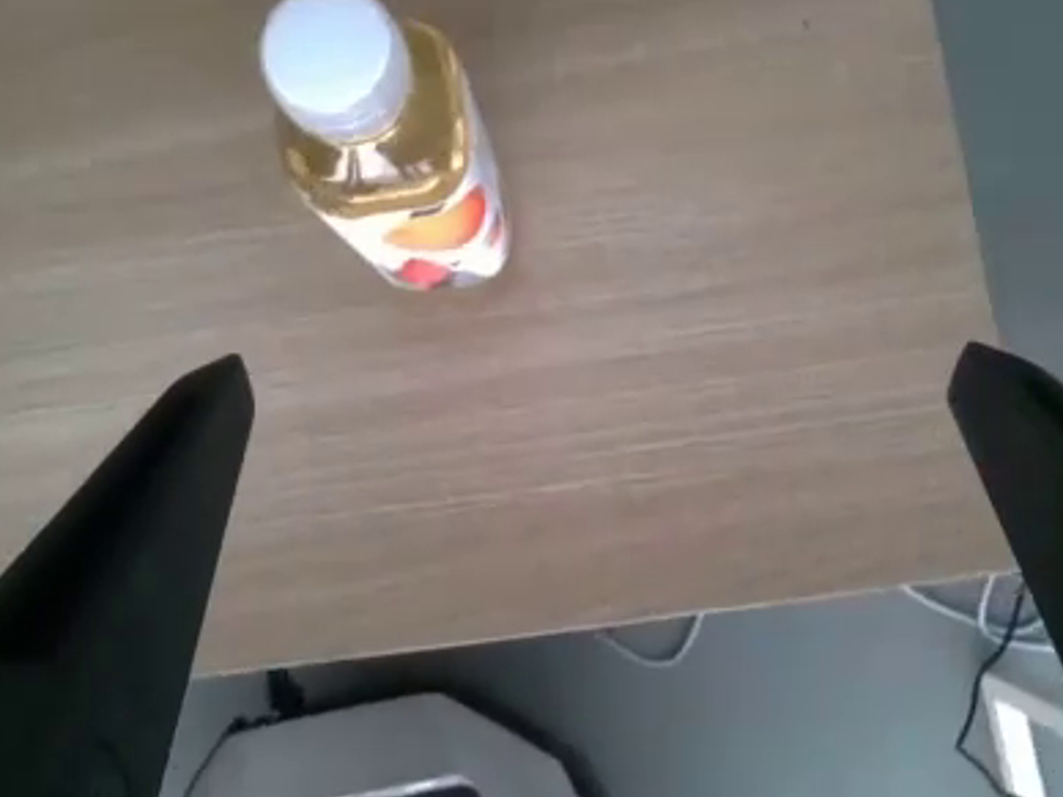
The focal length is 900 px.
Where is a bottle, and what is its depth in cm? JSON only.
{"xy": [384, 152], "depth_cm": 26.9}
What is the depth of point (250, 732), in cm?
102.7
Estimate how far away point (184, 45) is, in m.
0.44
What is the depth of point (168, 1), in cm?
44.0
